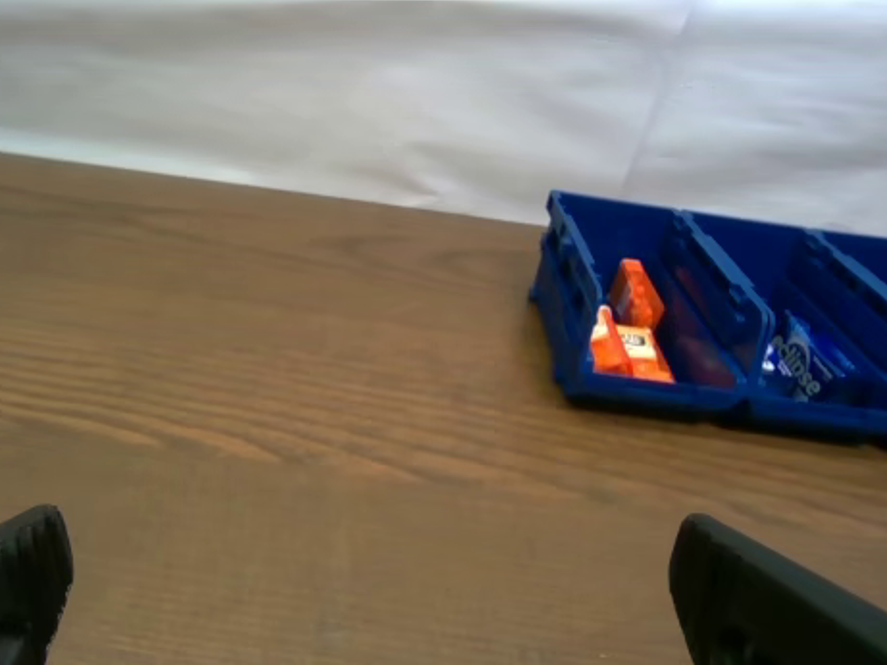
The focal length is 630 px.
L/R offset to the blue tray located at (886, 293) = 31.0 cm right
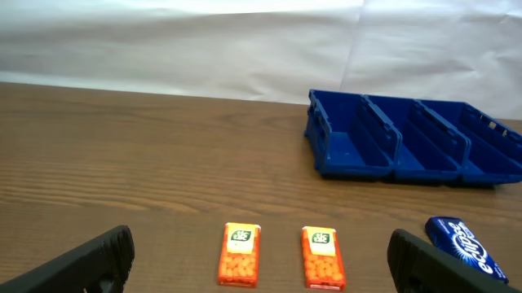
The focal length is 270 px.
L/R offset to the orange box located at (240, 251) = 2.3 cm left
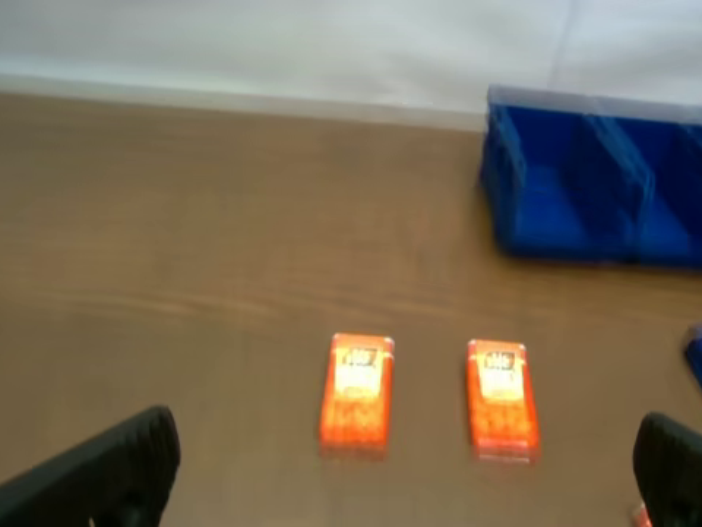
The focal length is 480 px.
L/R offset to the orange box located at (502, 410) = 5.2 cm right
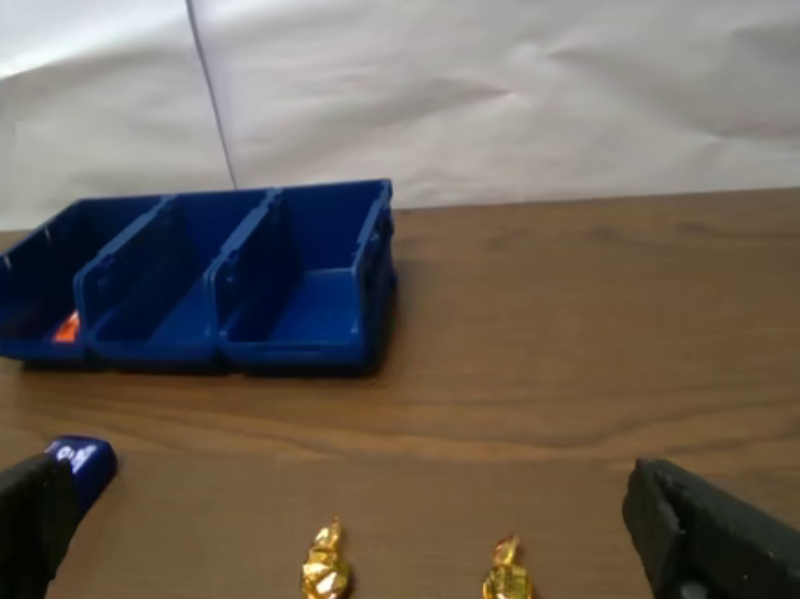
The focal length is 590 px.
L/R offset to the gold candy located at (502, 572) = 6.0 cm right
